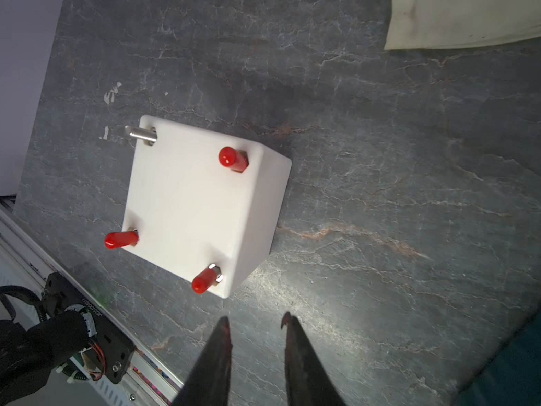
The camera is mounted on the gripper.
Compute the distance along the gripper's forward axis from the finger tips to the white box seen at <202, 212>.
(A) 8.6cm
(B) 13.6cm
A
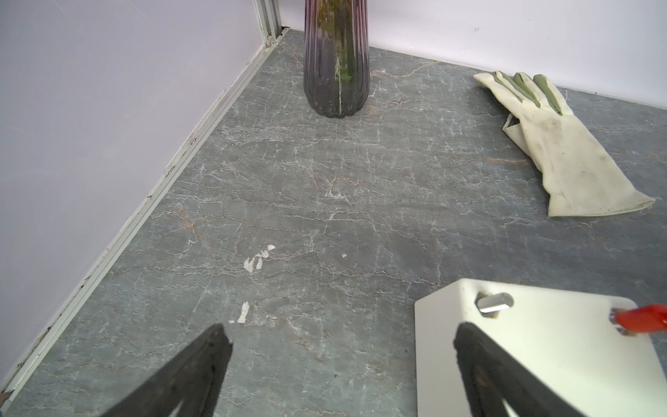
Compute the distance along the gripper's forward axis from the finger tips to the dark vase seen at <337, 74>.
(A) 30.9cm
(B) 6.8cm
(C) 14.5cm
A
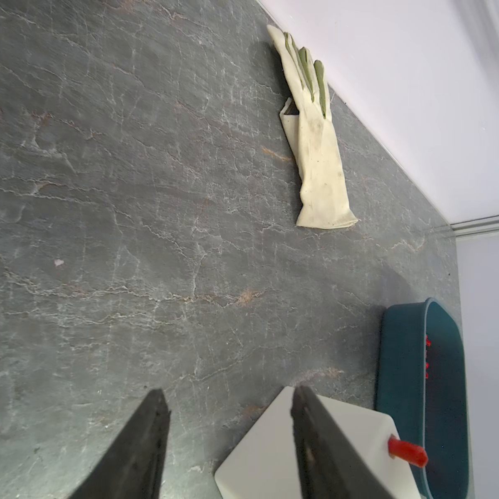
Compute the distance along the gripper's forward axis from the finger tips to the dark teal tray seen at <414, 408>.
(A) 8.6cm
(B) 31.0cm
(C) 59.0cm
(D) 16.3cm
D
